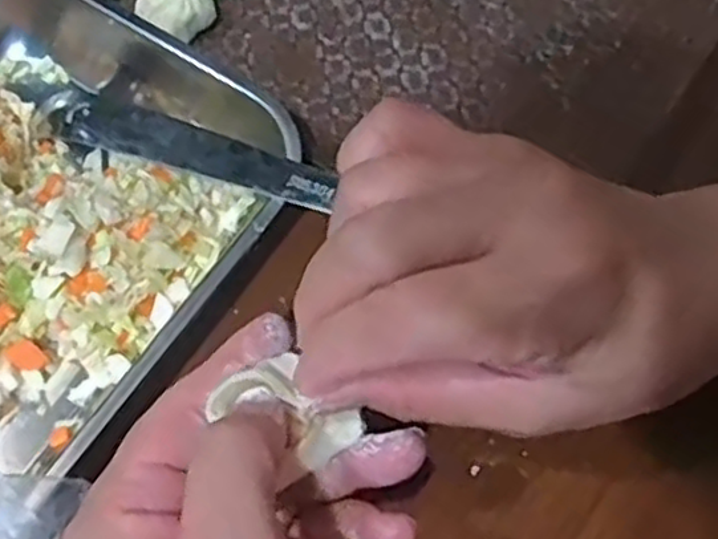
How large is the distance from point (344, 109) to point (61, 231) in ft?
0.446

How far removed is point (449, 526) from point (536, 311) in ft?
0.419

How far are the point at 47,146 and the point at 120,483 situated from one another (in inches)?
7.15

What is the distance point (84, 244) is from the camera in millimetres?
291

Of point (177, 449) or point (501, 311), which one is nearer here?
point (501, 311)

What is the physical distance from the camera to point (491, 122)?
36.1 cm

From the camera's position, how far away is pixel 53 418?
290mm

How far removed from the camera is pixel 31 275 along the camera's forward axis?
294 millimetres

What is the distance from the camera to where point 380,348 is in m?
0.205

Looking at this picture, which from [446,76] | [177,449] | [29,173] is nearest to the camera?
[177,449]

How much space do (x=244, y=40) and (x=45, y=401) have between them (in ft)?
0.591

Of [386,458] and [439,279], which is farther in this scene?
[386,458]

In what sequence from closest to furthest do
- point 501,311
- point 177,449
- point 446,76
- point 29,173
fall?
point 501,311 → point 177,449 → point 29,173 → point 446,76

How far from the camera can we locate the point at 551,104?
1.202 feet

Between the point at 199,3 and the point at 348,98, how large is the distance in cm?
7.8

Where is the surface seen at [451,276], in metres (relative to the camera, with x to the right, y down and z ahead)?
(0.021, 0.001, 0.199)

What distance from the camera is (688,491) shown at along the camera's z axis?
0.310 m

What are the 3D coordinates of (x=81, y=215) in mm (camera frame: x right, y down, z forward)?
(-102, -19, 290)

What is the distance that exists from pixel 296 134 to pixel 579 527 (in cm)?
16.7

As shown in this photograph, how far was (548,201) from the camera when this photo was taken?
0.665 ft

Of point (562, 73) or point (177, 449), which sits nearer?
point (177, 449)

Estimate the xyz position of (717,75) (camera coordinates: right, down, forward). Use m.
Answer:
(0.154, -0.087, 0.386)

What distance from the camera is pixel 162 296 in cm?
30.1
